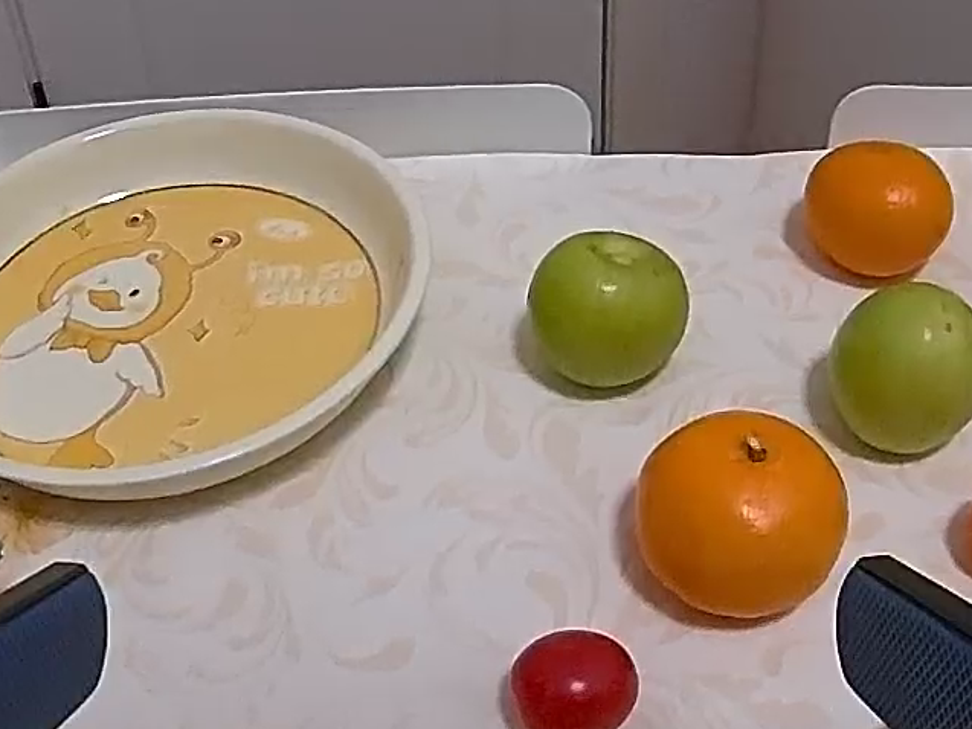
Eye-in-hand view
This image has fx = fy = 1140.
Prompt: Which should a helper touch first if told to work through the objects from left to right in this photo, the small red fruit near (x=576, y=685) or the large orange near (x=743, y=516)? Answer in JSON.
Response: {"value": "the small red fruit"}

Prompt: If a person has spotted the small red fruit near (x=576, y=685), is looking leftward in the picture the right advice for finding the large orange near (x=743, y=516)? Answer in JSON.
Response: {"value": "no"}

